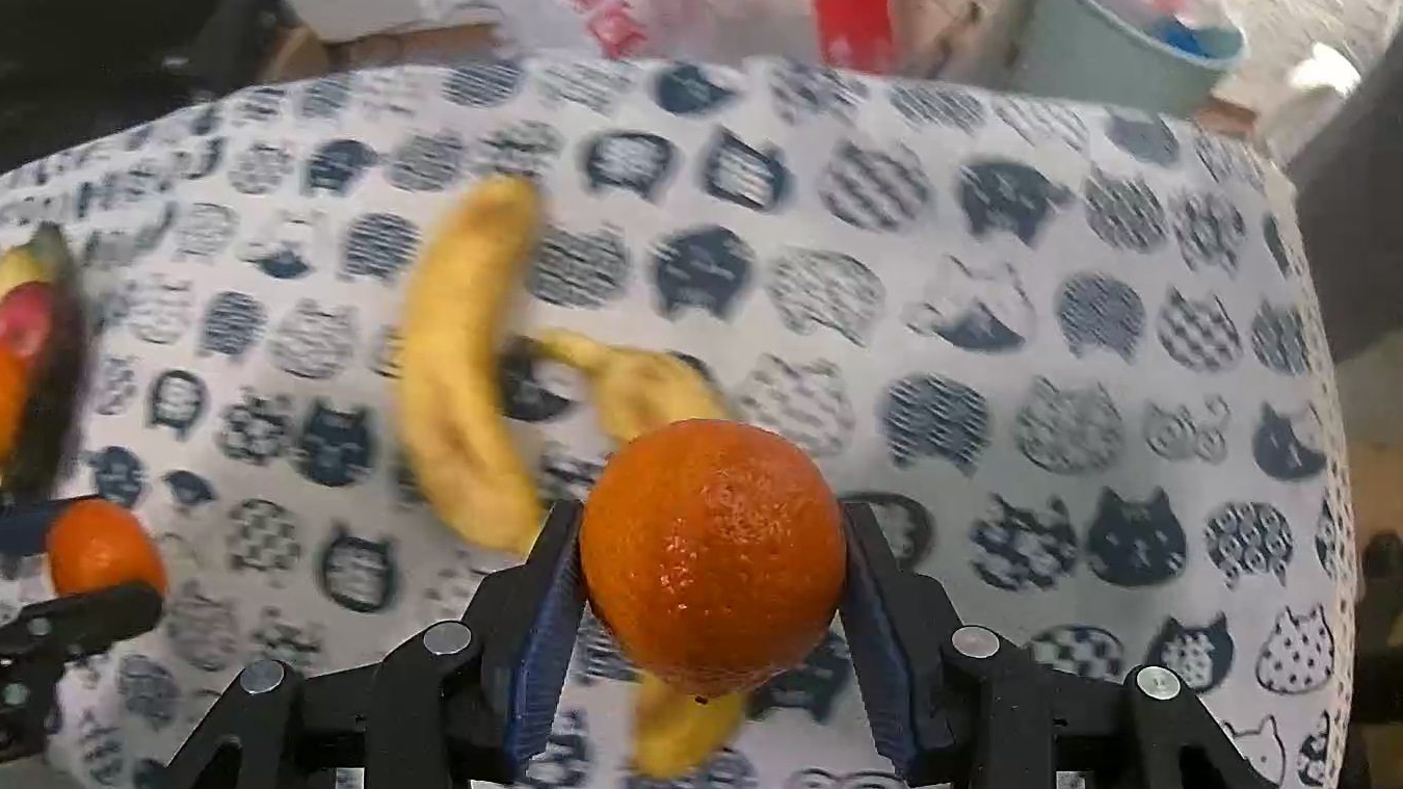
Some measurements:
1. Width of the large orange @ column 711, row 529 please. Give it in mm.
42 millimetres
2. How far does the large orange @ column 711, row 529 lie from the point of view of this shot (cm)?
The depth is 9.0 centimetres.
